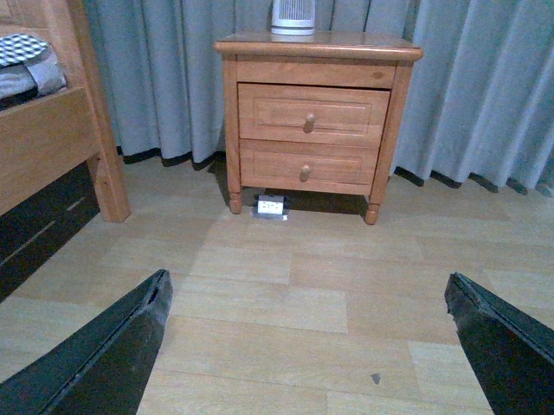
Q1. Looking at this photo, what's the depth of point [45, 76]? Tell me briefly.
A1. It's roughly 73.2 cm from the lens.

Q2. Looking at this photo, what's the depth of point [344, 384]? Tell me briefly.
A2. It's roughly 61.5 cm from the lens.

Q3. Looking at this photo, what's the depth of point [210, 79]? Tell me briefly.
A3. It's roughly 110.8 cm from the lens.

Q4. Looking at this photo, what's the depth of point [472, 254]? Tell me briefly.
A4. It's roughly 94.2 cm from the lens.

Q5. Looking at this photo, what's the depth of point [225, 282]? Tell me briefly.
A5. It's roughly 83.0 cm from the lens.

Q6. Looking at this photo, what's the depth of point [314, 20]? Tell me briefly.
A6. It's roughly 92.3 cm from the lens.

